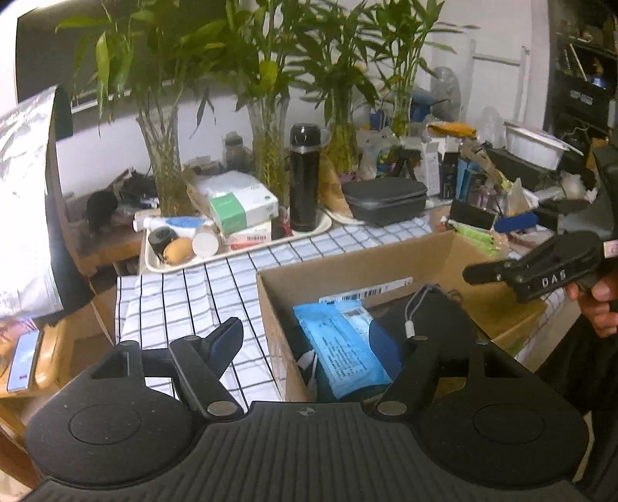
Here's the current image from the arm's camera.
Query: Which one is more distant from the lens: the black flask seen at (304, 177) or the point at (355, 264)?
Result: the black flask seen at (304, 177)
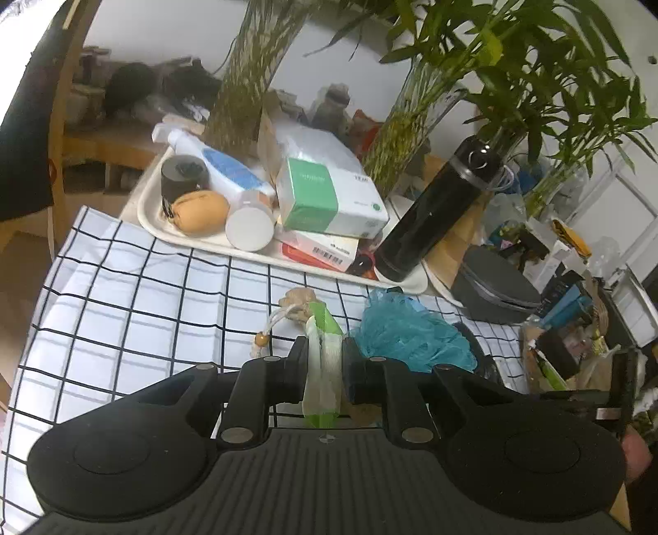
Query: Which one is more distant from the lens: the counter seen at (136, 296) or the green-and-white soft packet seen at (323, 371)?
Result: the counter
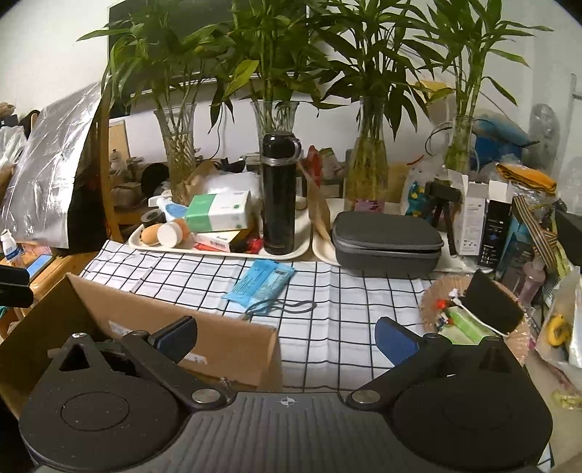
Query: Which one is more distant from the lens: the blue packet seen at (259, 285) or the checked bench seen at (346, 328)?
Result: the blue packet
